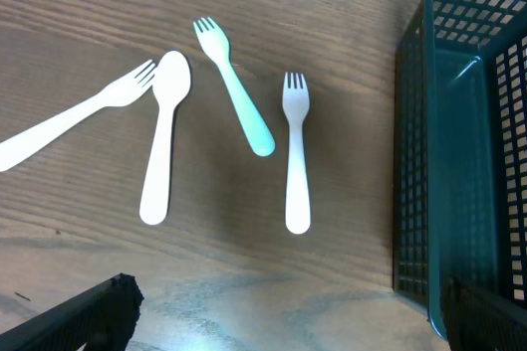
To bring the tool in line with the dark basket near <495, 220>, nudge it right.
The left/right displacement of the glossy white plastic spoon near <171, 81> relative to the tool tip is 108 millimeters left.
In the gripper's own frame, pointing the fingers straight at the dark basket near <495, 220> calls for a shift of 202 millimeters right and 100 millimeters down.
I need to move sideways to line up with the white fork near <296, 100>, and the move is 10 millimeters right.
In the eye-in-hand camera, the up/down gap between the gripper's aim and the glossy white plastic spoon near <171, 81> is 22 millimeters up.
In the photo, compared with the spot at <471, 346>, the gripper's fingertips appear higher.
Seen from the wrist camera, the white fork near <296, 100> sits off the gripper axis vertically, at 2 millimeters up.
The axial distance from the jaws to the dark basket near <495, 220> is 191 millimeters.
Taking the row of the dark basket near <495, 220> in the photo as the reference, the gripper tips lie below it.
